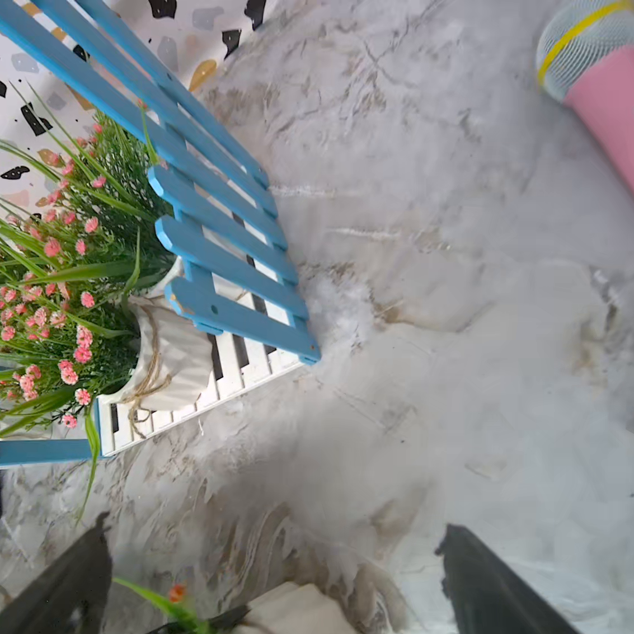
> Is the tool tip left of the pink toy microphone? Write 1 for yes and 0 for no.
1
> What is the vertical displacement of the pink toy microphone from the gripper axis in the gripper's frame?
Up: 4.9 inches.
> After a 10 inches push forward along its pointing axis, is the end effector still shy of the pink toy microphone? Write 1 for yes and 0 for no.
0
